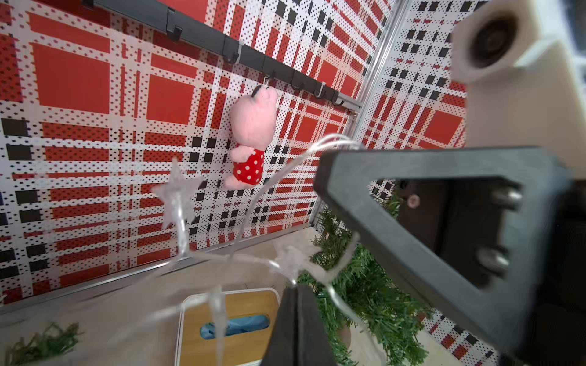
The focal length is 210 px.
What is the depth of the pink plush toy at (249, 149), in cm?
38.4
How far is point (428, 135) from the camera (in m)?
0.596
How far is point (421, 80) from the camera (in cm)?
60.2
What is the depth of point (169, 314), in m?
0.386
